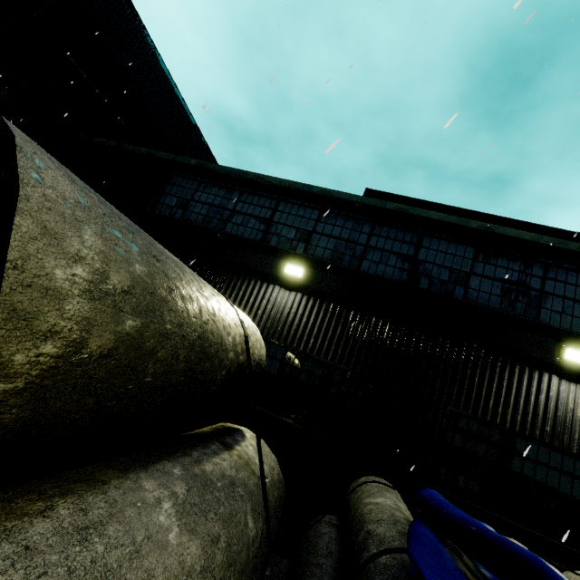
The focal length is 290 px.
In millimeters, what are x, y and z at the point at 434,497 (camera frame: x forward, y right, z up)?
(3551, 1770, -2547)

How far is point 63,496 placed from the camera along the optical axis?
5.41 feet

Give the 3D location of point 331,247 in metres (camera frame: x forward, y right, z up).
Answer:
(7.48, 1.06, 1.09)

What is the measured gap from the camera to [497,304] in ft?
21.0

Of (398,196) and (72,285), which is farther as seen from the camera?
(398,196)

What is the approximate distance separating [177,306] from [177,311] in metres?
0.04

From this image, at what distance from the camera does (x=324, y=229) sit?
768 cm

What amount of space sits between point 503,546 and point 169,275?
3.64m

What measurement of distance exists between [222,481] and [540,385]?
20.5 feet

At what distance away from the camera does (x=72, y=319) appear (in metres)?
1.38

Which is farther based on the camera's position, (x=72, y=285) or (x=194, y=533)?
(x=194, y=533)

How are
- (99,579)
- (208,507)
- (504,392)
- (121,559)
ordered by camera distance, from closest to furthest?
1. (99,579)
2. (121,559)
3. (208,507)
4. (504,392)

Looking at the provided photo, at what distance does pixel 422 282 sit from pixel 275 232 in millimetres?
3940

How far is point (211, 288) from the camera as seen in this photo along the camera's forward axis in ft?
11.9

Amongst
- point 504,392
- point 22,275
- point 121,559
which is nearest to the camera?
point 22,275

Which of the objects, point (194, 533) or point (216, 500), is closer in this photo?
point (194, 533)

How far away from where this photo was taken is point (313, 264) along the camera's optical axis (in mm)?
7254

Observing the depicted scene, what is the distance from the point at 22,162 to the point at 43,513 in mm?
1699

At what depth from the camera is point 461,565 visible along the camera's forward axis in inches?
110

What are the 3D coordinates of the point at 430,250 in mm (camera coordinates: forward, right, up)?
(7043, 3422, 957)

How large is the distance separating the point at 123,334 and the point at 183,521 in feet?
4.65

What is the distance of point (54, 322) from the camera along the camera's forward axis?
1.29m

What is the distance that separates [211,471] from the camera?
279cm
